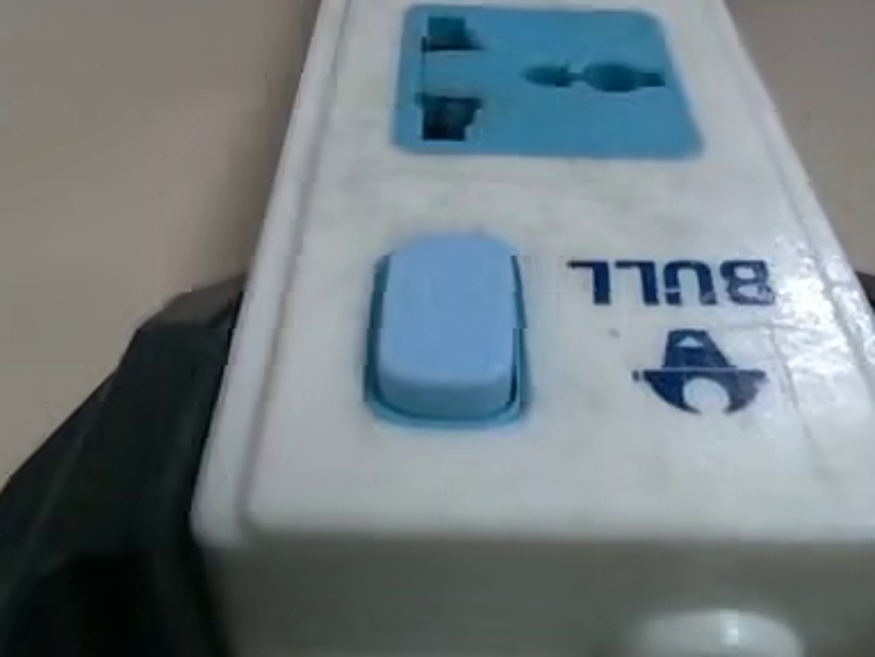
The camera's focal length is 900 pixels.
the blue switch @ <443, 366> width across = 1 cm
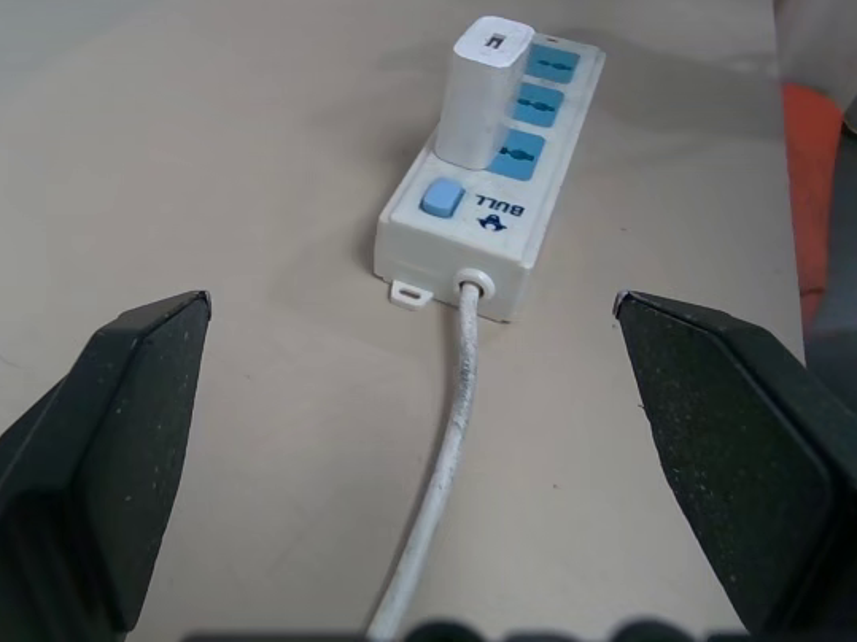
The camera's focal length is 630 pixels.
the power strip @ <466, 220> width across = 5 cm
